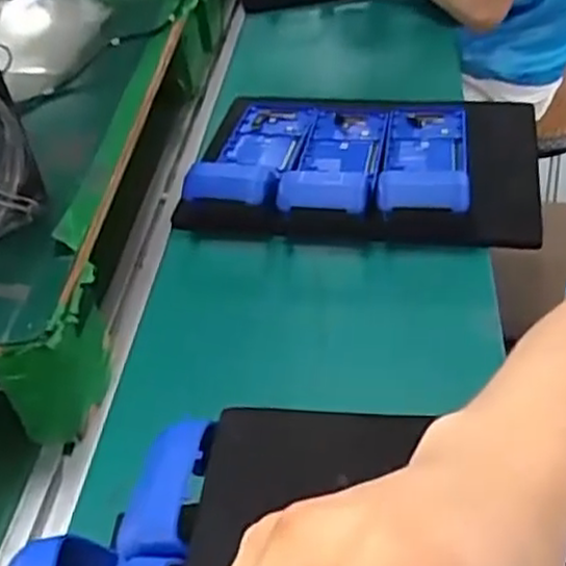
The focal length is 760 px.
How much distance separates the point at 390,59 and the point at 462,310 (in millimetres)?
555

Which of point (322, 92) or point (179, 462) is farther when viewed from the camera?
point (322, 92)

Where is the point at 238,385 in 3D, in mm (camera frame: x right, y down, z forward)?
(-37, 86, 645)

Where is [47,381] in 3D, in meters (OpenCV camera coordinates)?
(-0.161, 0.067, 0.532)

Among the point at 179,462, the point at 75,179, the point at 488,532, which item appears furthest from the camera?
the point at 75,179

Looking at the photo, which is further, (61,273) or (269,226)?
(269,226)

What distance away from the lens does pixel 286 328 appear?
2.128 ft

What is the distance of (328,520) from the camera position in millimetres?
191

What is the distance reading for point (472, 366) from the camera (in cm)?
60.6

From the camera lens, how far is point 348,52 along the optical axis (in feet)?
3.413

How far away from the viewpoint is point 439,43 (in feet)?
3.586

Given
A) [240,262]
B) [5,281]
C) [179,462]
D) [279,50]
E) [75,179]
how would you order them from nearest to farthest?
[179,462] < [5,281] < [75,179] < [240,262] < [279,50]

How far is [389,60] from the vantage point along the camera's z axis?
1063 millimetres

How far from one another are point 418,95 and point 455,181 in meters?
0.548

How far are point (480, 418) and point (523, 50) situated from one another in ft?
3.470

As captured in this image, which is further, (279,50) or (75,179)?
(279,50)

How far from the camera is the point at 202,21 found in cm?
101.5

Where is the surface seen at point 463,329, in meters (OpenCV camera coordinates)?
(0.146, 0.037, 0.612)

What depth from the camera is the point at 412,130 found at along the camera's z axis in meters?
0.816

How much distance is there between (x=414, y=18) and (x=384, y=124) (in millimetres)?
312

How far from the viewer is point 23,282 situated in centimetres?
54.7

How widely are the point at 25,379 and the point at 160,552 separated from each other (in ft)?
0.614

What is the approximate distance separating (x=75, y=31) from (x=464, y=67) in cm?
60.6
